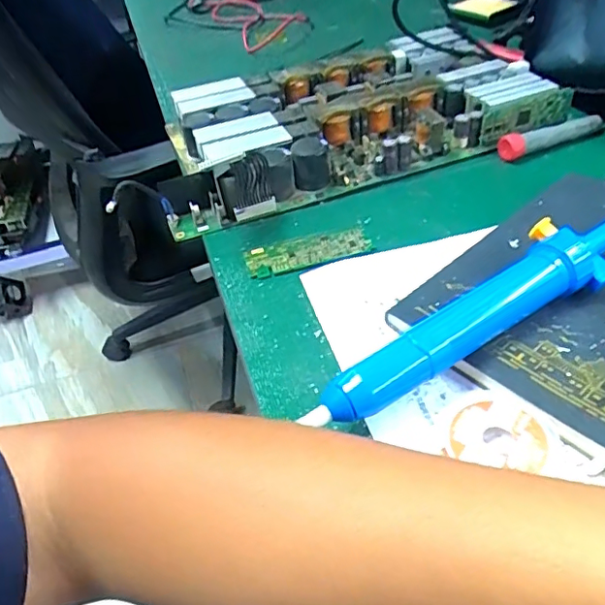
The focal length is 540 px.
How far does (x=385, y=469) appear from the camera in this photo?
185mm

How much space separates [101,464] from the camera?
0.727 ft

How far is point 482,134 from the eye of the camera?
18.22 inches

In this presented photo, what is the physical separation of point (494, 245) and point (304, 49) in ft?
1.718

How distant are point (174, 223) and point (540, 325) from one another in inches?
10.75

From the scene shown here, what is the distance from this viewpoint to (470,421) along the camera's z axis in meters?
0.262

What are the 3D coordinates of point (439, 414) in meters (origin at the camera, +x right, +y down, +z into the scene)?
(0.070, 0.057, 0.274)

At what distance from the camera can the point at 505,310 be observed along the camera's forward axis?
28.3 cm

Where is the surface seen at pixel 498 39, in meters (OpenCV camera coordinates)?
(0.229, -0.308, 0.630)

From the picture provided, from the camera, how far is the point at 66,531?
0.708ft

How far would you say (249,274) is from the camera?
1.203 ft

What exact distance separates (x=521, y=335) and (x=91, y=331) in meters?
1.405

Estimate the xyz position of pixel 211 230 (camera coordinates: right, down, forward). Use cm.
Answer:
(-6.9, -5.5, 41.3)

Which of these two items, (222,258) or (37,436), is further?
(222,258)

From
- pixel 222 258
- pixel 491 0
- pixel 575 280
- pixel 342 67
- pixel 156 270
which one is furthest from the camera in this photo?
pixel 156 270

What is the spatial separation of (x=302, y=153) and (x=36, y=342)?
1358 mm

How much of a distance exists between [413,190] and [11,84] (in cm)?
68.4

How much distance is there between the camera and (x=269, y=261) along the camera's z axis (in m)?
0.373

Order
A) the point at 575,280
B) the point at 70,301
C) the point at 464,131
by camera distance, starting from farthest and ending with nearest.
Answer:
the point at 70,301 → the point at 464,131 → the point at 575,280

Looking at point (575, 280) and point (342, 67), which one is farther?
point (342, 67)

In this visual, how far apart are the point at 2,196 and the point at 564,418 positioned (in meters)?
1.503

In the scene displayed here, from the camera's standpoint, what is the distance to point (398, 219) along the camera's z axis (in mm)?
401

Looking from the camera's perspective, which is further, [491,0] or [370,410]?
[491,0]
